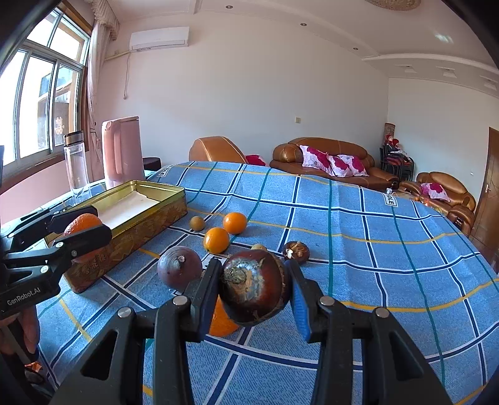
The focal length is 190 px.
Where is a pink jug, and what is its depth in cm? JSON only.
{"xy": [122, 152], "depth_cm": 42.0}
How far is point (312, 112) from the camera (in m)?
2.687
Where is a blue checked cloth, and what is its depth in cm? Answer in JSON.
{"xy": [380, 250], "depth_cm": 27.1}
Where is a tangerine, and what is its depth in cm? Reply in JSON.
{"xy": [234, 221], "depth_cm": 30.9}
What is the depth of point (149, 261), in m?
0.240
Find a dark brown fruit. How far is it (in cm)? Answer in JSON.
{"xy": [255, 283], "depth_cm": 9.1}
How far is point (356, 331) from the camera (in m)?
0.060
